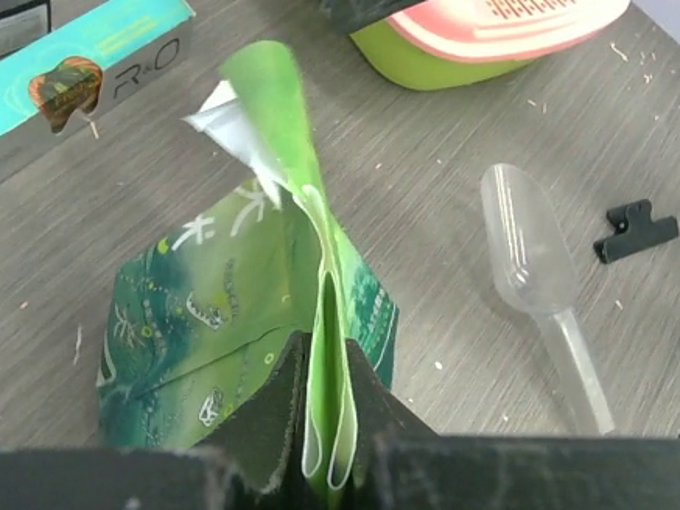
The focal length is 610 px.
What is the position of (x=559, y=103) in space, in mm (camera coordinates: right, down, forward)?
(210, -145, 588)

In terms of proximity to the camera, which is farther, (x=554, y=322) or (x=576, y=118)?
(x=576, y=118)

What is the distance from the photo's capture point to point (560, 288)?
49.6cm

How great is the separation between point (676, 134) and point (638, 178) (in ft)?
0.299

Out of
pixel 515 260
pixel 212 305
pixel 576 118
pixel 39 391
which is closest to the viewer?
pixel 212 305

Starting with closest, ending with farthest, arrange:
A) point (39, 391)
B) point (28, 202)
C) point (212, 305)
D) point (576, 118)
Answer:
point (212, 305)
point (39, 391)
point (28, 202)
point (576, 118)

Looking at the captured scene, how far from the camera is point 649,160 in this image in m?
0.599

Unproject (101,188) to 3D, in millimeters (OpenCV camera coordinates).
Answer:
(-158, -44, 407)

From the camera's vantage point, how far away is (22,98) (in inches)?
14.28

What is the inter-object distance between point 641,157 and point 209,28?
16.60 inches

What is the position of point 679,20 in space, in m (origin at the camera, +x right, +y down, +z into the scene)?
(0.403, -0.278, 0.728)

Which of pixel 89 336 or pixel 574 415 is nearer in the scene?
pixel 89 336

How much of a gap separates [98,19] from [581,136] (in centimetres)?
42.7

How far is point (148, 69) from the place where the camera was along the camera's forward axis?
430mm

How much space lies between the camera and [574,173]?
55.7cm

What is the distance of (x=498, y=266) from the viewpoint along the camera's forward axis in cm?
48.7

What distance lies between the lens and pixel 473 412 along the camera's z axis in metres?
0.430

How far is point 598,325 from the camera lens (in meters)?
0.499

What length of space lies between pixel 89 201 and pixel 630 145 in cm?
49.6

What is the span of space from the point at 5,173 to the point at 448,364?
0.321 meters

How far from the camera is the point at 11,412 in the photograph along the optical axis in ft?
1.107

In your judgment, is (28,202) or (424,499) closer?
(424,499)

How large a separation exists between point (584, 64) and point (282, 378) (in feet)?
2.009
